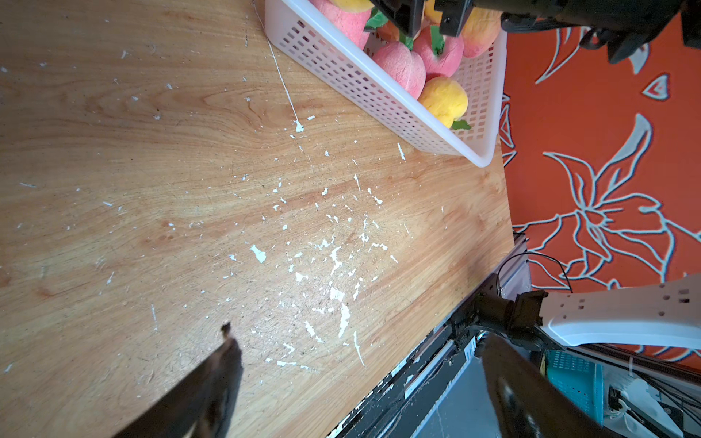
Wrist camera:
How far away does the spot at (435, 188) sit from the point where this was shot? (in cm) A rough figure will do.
That's 44 cm.
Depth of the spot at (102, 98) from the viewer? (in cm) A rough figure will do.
Around 18 cm.
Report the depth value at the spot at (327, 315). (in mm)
Maybe 301 mm.
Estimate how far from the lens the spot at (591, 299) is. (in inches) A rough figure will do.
15 in.
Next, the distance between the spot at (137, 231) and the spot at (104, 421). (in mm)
They're about 132 mm apart.
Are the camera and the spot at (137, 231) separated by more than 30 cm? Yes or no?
no
